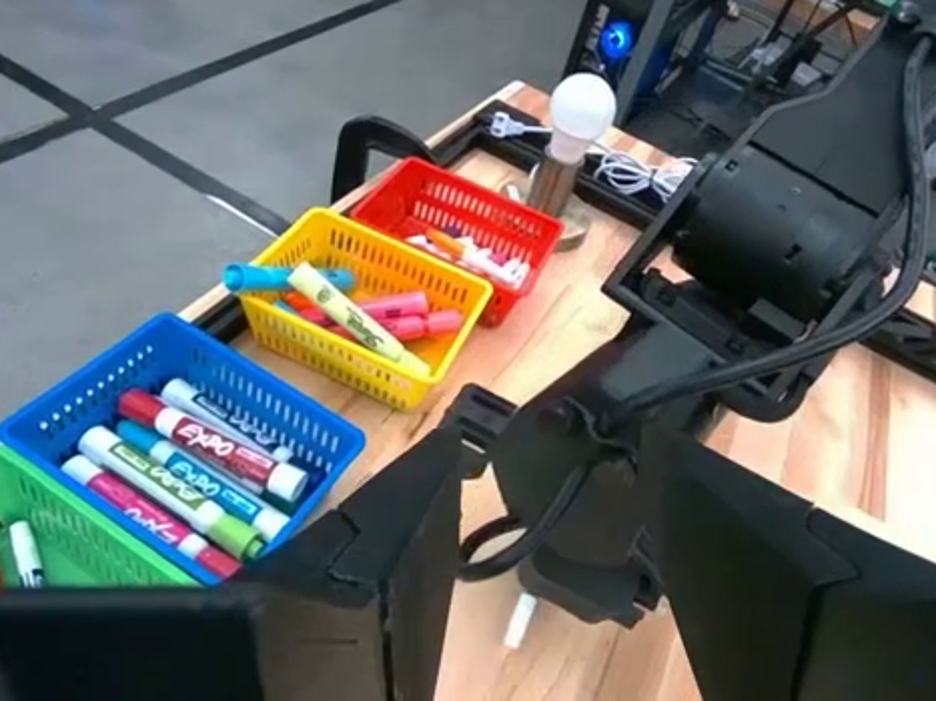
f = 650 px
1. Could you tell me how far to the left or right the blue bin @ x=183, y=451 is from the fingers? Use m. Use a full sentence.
The horizontal offset in the image from the tool tip to the blue bin @ x=183, y=451 is 0.194 m left.
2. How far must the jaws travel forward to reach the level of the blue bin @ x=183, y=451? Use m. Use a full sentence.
The along-axis distance from the fingertips to the blue bin @ x=183, y=451 works out to 0.237 m.
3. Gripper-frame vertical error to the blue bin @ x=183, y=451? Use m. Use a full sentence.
The up/down move of the end effector in its own frame that lines it up with the blue bin @ x=183, y=451 is 0.131 m down.
